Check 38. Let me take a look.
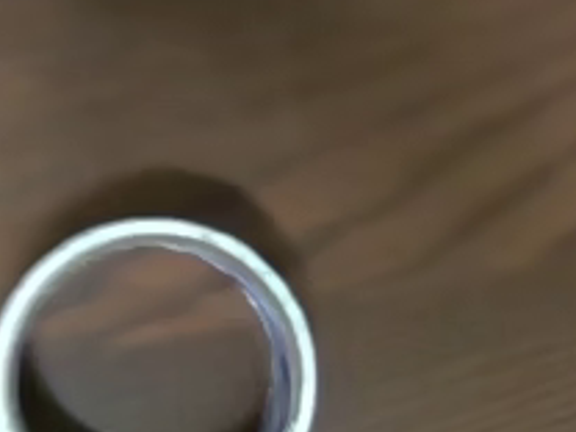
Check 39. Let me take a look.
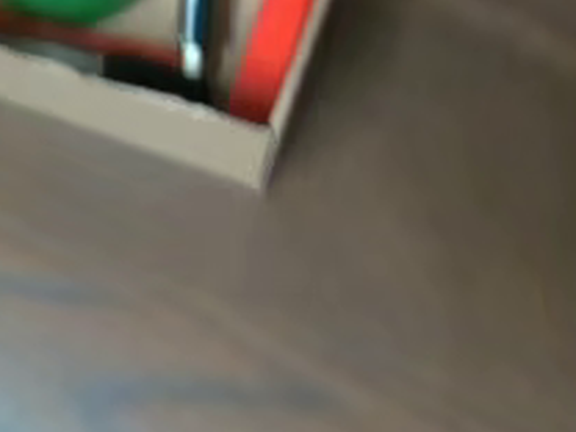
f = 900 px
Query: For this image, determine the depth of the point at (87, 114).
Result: 380 millimeters
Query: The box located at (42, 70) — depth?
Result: 326 millimeters
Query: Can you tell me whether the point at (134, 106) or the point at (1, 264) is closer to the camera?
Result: the point at (134, 106)
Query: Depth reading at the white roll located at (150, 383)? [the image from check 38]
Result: 258 millimeters
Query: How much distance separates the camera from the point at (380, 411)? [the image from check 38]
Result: 276 millimeters
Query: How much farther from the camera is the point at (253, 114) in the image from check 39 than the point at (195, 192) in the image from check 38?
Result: 115 millimeters
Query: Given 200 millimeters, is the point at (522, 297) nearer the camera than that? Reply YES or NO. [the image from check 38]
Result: NO
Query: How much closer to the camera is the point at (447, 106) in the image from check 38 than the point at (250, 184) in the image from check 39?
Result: 117 millimeters
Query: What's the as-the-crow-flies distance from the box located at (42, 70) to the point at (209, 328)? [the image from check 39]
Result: 137 millimeters
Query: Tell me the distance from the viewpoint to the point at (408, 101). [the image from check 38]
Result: 282 millimeters
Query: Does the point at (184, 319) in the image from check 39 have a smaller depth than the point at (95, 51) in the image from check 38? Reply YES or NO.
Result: NO
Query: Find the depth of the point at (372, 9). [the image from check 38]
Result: 280 millimeters
